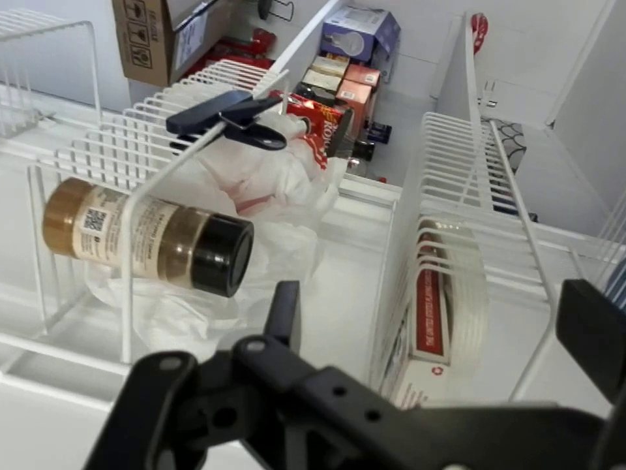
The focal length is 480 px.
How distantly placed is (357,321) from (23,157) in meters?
0.354

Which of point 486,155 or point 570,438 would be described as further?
point 486,155

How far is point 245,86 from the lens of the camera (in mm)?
383

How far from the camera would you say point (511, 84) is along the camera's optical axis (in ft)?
5.047

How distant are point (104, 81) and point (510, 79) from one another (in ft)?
3.943

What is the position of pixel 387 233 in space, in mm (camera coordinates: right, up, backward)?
(73, 2, -464)

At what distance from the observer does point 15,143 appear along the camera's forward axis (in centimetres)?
48.3

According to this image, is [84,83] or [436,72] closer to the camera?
[84,83]

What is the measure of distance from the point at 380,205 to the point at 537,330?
0.651 ft

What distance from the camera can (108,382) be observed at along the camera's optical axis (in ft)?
0.893

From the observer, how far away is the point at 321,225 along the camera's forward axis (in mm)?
459

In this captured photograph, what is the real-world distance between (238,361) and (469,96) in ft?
2.957

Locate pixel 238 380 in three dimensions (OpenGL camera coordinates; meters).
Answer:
(-0.017, -0.034, -0.111)

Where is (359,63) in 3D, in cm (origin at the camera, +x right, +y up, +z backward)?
(11.9, 43.3, -120.5)

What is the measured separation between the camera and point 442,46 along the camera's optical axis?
1.512 metres

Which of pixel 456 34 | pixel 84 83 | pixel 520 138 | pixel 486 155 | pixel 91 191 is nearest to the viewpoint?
pixel 91 191

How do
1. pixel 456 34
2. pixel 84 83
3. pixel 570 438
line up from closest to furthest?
pixel 570 438
pixel 84 83
pixel 456 34

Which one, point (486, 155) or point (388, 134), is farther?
point (388, 134)

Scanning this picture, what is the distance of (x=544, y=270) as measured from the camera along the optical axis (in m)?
0.220

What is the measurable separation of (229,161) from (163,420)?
28.5 cm

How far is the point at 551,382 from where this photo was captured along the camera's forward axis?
0.337m

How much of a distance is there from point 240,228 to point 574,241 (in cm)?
37.8

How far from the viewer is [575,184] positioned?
50.90 inches
